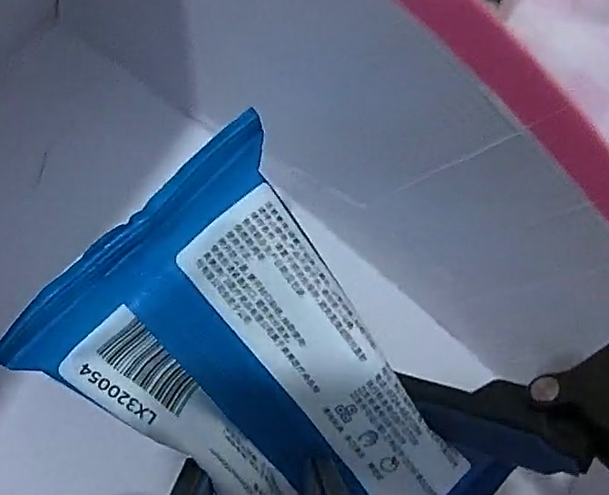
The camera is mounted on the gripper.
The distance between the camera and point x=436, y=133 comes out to 0.171 meters.
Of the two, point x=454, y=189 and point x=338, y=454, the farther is point x=454, y=189.
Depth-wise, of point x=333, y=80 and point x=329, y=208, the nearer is point x=333, y=80.
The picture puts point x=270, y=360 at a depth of 0.152 meters.
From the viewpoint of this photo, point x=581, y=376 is 0.155 meters away.
